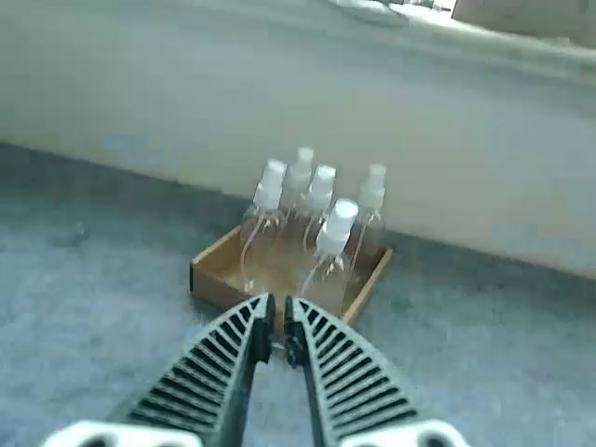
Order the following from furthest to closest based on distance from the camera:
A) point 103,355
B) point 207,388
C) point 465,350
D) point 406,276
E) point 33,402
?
point 406,276 > point 465,350 > point 103,355 > point 33,402 > point 207,388

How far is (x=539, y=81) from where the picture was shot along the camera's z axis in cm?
43.5

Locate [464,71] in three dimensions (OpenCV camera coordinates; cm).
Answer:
(16.5, -16.1, 44.6)

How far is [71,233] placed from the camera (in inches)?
18.28

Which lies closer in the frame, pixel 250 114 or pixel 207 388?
pixel 207 388

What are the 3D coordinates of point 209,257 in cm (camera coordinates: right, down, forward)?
(-9.4, 3.3, 40.4)

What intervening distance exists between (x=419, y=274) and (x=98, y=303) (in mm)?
340

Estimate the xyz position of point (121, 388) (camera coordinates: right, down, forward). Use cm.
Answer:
(-14.0, 12.4, 31.8)

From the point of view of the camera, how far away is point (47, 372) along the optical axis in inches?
12.60

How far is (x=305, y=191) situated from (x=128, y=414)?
33.8 centimetres

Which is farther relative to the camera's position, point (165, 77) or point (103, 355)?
point (165, 77)

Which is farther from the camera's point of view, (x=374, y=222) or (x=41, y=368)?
(x=374, y=222)

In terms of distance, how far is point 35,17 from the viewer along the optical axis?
51.1 cm

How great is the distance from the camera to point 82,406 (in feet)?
0.988

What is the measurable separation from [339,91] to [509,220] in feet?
0.873

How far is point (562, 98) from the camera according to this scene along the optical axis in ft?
1.441

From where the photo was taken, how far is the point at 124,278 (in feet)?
1.364

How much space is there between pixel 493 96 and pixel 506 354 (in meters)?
0.267

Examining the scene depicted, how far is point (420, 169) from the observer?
0.518m

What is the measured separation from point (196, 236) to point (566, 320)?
42.5 cm

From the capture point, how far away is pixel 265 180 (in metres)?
0.358

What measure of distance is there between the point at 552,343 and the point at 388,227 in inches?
9.06

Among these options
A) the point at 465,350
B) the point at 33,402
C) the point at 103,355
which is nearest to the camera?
the point at 33,402
